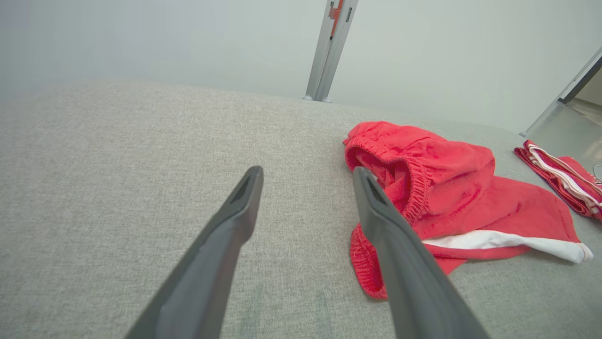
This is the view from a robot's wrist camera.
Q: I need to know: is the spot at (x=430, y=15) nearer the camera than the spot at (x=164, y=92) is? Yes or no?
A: no
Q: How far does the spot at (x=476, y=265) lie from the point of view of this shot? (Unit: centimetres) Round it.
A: approximately 22 cm
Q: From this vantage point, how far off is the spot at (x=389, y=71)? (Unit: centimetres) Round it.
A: approximately 72 cm
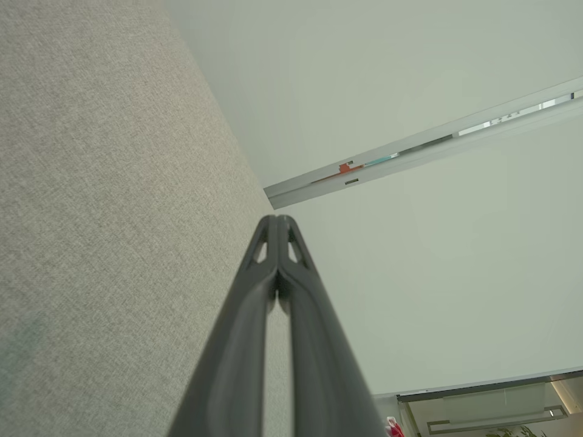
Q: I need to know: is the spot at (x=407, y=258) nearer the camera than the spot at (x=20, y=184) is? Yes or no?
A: no
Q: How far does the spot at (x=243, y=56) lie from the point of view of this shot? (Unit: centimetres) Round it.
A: approximately 65 cm
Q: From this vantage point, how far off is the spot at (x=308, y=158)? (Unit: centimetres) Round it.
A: approximately 76 cm
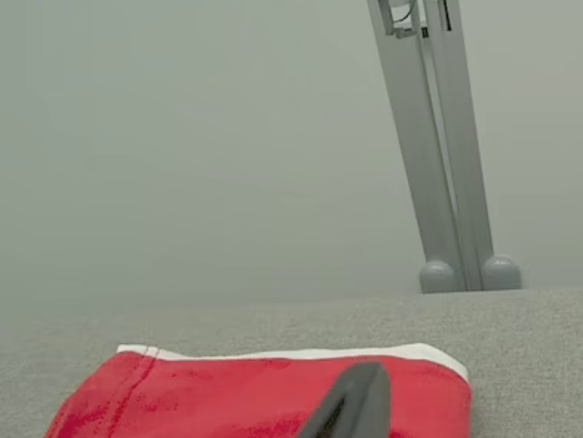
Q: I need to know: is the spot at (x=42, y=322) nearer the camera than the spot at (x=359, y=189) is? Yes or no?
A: yes
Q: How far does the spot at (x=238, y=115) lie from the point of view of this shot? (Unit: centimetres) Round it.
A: approximately 78 cm
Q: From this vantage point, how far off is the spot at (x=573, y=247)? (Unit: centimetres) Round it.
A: approximately 71 cm
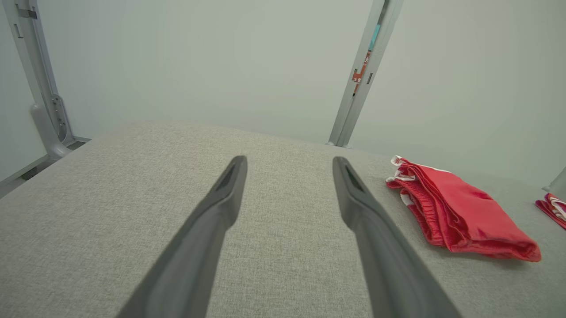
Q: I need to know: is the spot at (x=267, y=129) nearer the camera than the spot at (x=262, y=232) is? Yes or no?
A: no
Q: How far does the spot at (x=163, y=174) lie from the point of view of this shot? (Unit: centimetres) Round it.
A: approximately 29 cm
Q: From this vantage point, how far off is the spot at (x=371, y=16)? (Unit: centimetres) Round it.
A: approximately 60 cm
